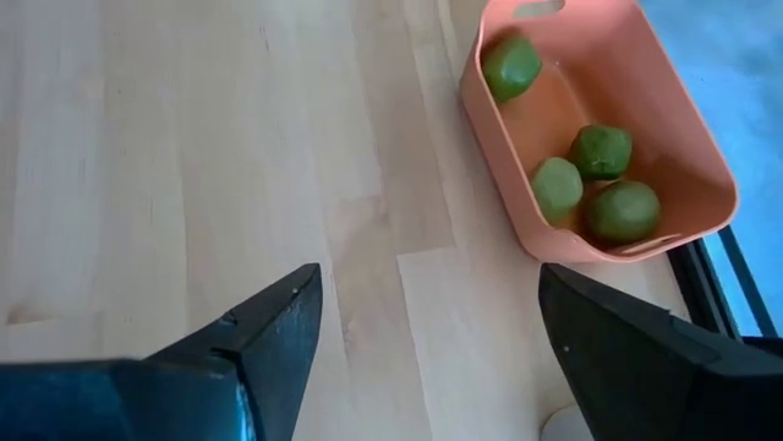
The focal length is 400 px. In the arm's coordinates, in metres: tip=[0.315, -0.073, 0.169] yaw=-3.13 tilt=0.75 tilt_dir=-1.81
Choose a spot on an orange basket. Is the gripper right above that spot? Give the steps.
Orange basket: pixel (662, 146)
Spot straight below the gripper: (351, 335)
Error right in the image ≈ 0.232 m
Error up in the image ≈ 0.141 m
Image right, in the arm's axes = (cos(yaw), sin(yaw)) = (cos(-3.13), sin(-3.13)) = (-1.000, -0.012)
Image up, in the arm's axes = (-sin(yaw), cos(yaw)) = (0.012, -1.000)
Move = error right × image right + error up × image up = 0.232 × (-1.000, -0.012) + 0.141 × (0.012, -1.000) = (-0.230, -0.144) m
New position = tip + move = (0.315, -0.073) + (-0.230, -0.144) = (0.085, -0.217) m
Length of the move = √((-0.230)² + (-0.144)²) = 0.271 m
Lined up (within 0.02 m)? 0.271 ≥ 0.02, so no
